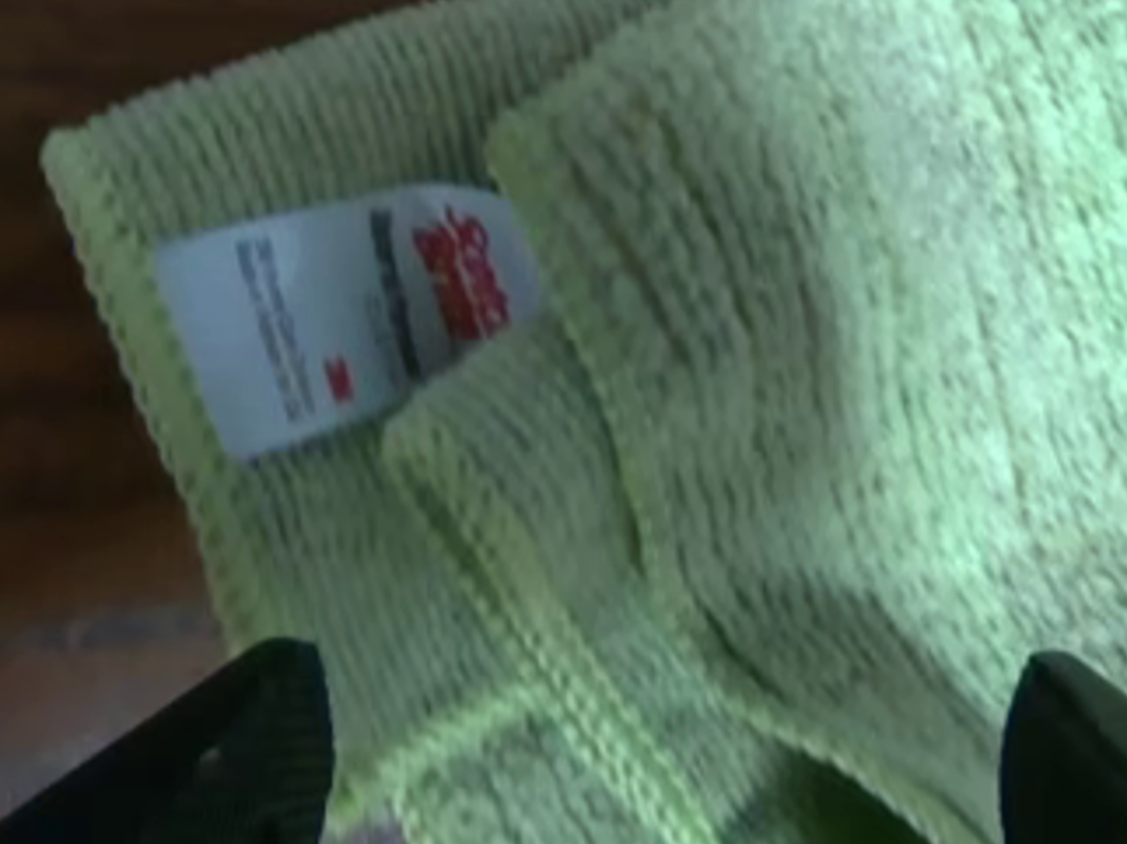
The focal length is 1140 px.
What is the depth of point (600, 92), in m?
0.107
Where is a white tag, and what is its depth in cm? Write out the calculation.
Pixel: (337, 299)
Edge pixels: (190, 359), (522, 238)
Apparent size = √((522 − 190)² + (359 − 238)²) = 353 px
True size ≈ 3.2 cm
Depth = focal length × true size / apparent size = 1140 × 3.2 / 353 = 10.3 cm
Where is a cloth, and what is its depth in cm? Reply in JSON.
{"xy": [974, 386], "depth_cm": 12.9}
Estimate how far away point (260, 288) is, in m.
0.101
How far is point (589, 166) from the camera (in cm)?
10.8
